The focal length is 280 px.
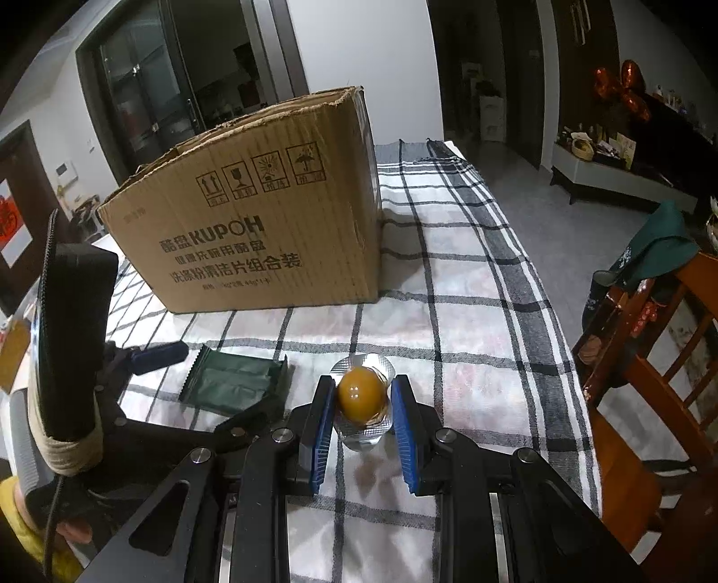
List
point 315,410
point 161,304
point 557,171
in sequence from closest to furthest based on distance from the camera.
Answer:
point 315,410 → point 161,304 → point 557,171

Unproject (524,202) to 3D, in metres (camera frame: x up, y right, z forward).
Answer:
(0.748, 1.128, 1.594)

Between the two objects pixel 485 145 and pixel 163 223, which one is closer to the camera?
pixel 163 223

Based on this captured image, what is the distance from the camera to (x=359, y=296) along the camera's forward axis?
21.3cm

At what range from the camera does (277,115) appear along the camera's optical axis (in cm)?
11.0

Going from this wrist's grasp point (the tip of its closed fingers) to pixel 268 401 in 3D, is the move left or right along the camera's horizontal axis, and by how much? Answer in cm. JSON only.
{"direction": "left", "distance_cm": 5.9}

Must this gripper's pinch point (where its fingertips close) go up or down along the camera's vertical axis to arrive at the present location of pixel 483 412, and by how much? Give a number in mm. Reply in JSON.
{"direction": "down", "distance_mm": 25}

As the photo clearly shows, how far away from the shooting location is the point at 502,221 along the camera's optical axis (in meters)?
0.260

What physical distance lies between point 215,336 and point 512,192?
2.120 metres

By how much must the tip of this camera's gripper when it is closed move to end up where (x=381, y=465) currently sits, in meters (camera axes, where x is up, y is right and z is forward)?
(-0.051, 0.009, 0.008)

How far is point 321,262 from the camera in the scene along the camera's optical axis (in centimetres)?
18.6

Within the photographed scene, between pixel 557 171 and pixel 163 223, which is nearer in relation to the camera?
pixel 163 223

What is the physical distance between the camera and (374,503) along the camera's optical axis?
12.3 cm

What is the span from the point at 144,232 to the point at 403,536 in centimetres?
27.3

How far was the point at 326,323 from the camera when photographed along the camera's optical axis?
8.44 inches

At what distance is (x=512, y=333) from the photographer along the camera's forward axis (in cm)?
17.6

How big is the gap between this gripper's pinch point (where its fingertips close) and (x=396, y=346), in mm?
65

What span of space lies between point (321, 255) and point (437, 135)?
1.270 metres

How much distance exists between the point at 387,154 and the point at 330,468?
0.511 meters

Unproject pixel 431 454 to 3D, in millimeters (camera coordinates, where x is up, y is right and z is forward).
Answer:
(-43, 20, 72)

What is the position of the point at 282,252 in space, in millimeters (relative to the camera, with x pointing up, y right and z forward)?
(39, -55, 180)

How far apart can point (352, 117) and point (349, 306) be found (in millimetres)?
141

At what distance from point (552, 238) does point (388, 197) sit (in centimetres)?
146.1

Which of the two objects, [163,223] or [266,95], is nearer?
[163,223]

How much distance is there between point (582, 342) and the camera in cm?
23.8

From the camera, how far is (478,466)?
6.2 cm

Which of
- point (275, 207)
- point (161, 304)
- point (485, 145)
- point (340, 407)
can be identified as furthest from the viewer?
point (485, 145)
